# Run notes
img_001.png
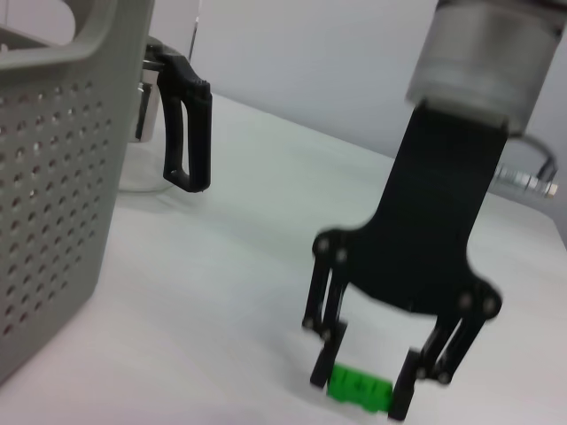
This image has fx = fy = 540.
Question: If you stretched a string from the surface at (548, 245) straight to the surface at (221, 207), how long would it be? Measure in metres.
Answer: 0.410 meters.

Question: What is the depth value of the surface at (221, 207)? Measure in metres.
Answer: 0.496 meters.

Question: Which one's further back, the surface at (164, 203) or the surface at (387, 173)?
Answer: The surface at (387, 173).

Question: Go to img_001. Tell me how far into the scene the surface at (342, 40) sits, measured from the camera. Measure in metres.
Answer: 0.800 meters.

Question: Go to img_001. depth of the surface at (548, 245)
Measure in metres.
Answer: 0.654 meters.

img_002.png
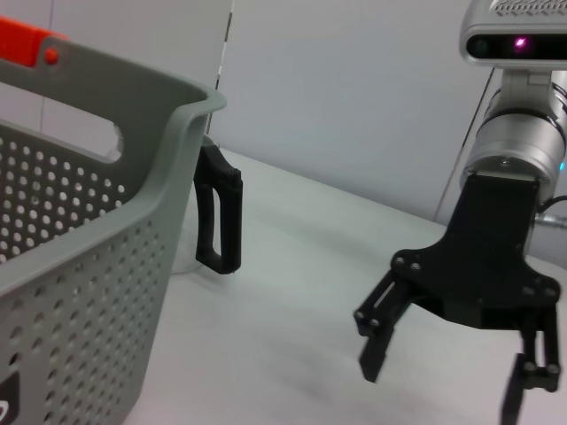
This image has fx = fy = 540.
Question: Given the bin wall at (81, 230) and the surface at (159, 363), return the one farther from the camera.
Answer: The surface at (159, 363).

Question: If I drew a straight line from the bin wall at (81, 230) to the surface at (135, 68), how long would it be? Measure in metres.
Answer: 0.145 meters.

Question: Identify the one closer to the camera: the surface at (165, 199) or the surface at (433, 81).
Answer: The surface at (165, 199).

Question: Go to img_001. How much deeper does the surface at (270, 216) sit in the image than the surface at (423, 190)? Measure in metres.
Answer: 0.263 meters.

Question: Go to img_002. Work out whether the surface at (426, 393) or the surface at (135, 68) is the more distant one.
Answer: The surface at (426, 393).

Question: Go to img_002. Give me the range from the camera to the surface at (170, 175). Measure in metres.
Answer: 0.226 meters.

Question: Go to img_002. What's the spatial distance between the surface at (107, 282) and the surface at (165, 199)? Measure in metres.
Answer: 0.048 meters.

